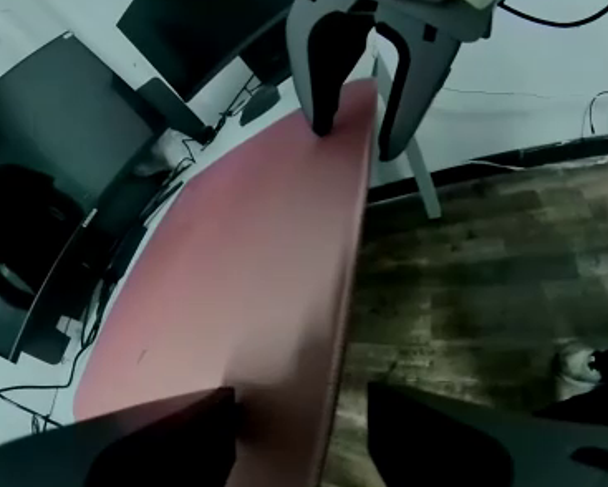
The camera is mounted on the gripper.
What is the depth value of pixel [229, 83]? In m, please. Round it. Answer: Relative to the camera, pixel [229, 83] sits at a depth of 0.84m.
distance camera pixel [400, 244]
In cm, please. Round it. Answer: From the viewpoint of this photo, pixel [400, 244] is 106cm away.
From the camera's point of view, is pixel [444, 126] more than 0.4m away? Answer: Yes
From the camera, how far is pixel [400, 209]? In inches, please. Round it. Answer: The distance from the camera to pixel [400, 209] is 46in.
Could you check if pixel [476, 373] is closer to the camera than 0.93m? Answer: Yes
